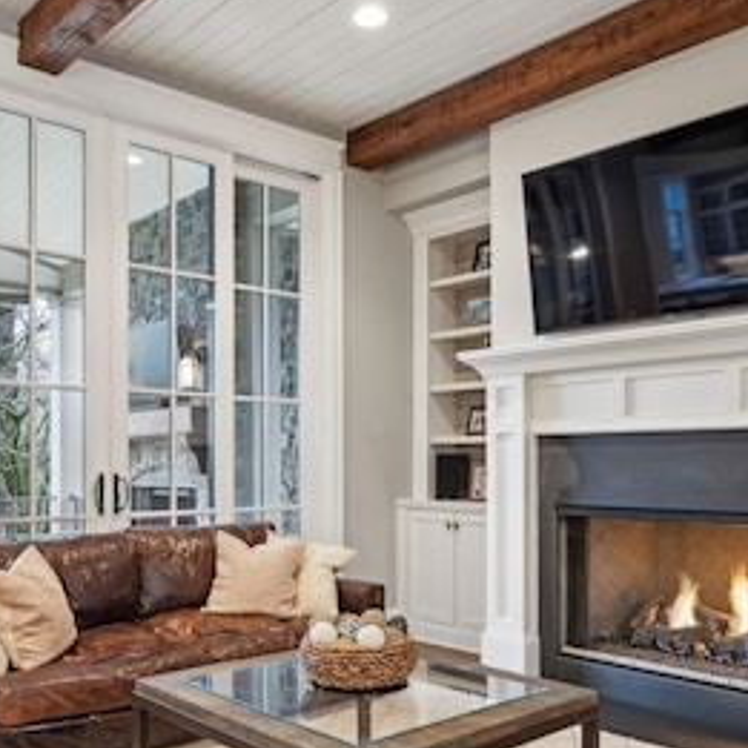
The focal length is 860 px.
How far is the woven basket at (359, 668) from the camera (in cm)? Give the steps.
Edge pixels: (302, 669), (417, 662)
Actual span ≈ 31.4 cm
Apparent span = √((417 - 302)² + (669 - 662)²) = 115 px
Depth = focal length · actual span / apparent span = 860 · 31.4 / 115 = 234.8 cm
